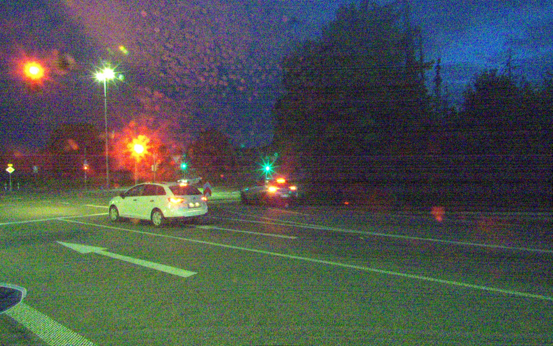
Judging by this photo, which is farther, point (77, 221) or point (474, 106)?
point (474, 106)

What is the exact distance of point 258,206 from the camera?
54.4 feet

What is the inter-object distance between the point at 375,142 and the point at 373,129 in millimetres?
802

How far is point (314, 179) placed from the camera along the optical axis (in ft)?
81.9

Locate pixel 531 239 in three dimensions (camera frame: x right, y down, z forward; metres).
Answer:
(6.86, 1.58, 7.60)

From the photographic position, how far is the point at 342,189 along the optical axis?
69.5 ft

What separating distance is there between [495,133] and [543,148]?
277cm

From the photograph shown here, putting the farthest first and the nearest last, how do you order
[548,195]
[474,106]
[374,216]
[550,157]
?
[474,106] > [548,195] > [550,157] > [374,216]

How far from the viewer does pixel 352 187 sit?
65.5 ft

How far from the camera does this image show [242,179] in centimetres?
5585

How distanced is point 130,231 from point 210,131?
204ft

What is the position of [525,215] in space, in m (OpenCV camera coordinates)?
(9.35, 1.34, 10.62)

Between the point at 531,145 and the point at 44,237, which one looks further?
the point at 531,145

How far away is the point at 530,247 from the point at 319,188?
1718 centimetres

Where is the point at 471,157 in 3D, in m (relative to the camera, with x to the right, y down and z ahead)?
(10.63, -1.11, 15.47)

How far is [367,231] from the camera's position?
8.72 meters

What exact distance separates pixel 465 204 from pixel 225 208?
12417 mm

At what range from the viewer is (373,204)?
680 inches

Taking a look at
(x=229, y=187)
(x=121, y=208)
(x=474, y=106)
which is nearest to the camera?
(x=121, y=208)

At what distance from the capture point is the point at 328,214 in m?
12.9

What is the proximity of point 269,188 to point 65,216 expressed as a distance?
30.5ft

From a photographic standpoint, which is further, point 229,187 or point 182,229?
point 229,187

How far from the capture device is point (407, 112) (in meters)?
16.9
